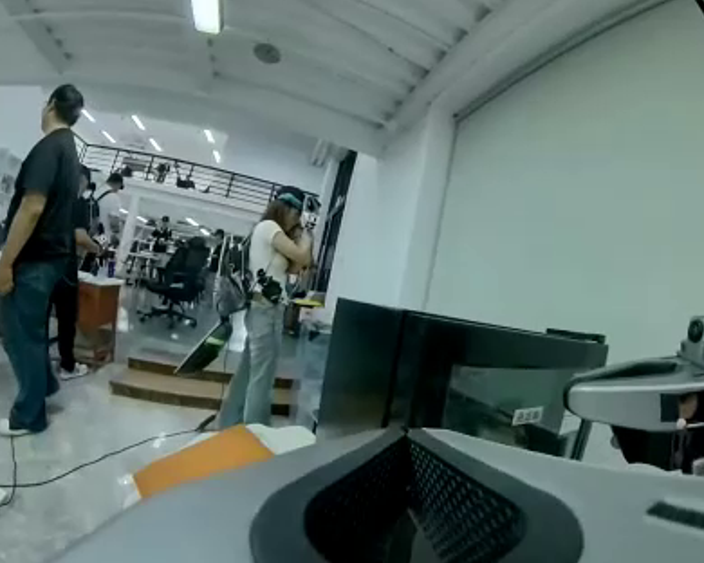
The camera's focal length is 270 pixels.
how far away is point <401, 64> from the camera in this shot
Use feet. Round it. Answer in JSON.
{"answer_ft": 6}
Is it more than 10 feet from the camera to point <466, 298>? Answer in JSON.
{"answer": false}
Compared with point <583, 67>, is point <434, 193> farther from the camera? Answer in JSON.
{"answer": true}
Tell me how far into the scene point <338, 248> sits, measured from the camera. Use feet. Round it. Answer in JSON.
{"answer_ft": 13}
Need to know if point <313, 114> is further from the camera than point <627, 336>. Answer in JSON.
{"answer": true}
